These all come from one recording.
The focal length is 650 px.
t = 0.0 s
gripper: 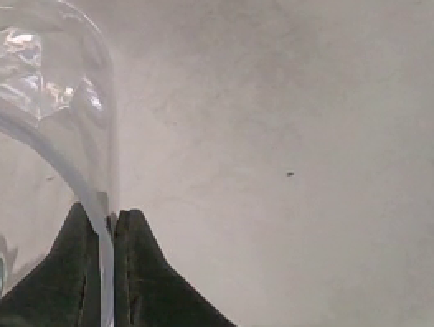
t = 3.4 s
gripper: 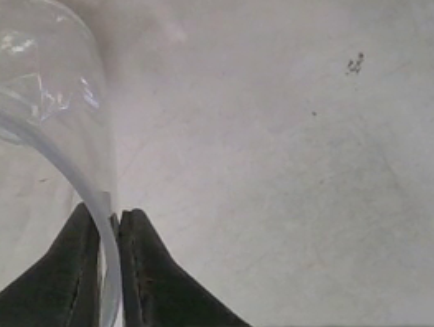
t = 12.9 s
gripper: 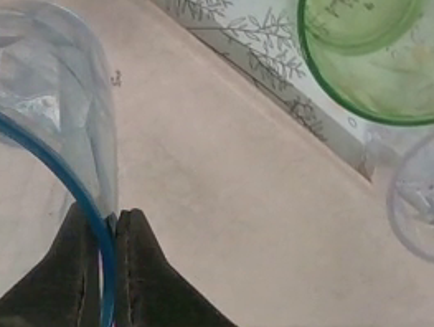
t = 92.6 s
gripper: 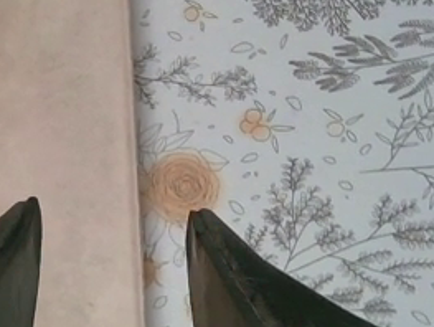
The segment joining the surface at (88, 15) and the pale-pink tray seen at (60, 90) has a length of 4cm.
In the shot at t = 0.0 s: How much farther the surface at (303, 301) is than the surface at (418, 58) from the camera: 6cm.
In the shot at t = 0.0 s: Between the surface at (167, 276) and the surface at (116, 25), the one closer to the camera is the surface at (167, 276).
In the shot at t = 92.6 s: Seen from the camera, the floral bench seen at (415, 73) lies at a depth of 33cm.
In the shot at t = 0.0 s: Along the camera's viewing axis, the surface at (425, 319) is 38cm out.
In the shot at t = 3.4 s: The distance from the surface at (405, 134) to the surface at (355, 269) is 7cm.
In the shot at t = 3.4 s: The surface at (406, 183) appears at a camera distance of 28cm.
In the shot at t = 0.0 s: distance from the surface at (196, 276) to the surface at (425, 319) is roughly 13cm
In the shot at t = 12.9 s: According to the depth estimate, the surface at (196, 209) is 35cm from the camera.
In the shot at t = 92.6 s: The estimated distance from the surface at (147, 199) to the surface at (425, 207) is 14cm.
